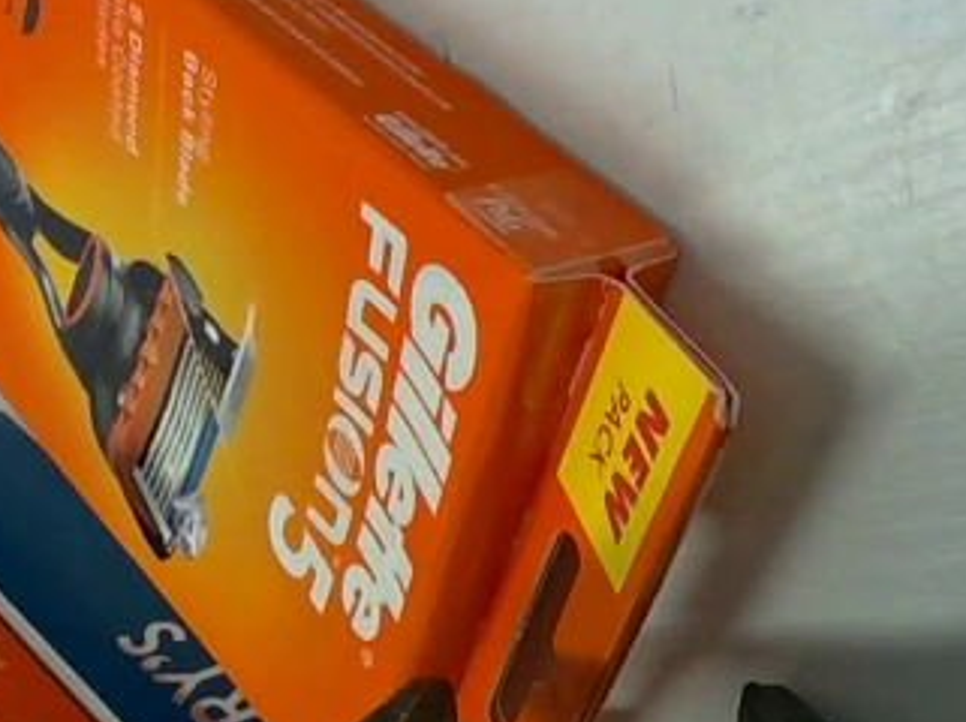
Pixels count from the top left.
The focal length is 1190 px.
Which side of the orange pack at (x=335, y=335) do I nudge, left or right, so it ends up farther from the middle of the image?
right

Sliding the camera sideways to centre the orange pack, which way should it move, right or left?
left

